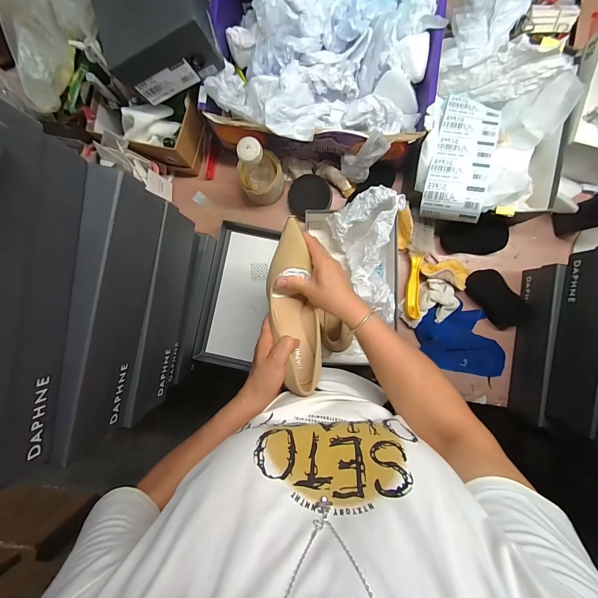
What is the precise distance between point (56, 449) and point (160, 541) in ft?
0.511

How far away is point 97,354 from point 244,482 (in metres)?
0.197

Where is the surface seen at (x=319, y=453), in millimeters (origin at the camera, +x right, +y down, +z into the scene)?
(19, 139, 271)

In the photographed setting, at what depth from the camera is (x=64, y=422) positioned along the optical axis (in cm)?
29.2

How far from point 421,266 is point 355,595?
56.8cm

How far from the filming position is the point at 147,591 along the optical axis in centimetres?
18.5

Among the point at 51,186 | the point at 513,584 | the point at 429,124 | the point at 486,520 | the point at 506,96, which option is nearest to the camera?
the point at 513,584

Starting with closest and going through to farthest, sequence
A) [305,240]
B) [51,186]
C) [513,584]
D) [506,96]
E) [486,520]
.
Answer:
[513,584] < [486,520] < [51,186] < [305,240] < [506,96]

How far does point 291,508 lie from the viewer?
0.230m

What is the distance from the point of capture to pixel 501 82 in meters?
0.564

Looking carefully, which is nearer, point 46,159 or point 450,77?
point 46,159

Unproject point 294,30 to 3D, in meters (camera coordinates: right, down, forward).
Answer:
(-0.008, -0.470, 0.528)

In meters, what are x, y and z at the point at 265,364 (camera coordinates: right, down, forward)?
(-0.045, 0.088, 0.405)

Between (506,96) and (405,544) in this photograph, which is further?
(506,96)

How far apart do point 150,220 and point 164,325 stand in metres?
0.153

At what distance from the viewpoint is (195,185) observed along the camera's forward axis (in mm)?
683

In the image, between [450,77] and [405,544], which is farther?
[450,77]

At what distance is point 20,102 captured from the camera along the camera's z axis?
0.549 metres

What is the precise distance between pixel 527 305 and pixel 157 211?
0.688m

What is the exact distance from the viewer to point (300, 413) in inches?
14.19

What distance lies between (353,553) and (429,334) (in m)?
0.491

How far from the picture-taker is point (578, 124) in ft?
1.726

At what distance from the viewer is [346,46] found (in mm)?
526
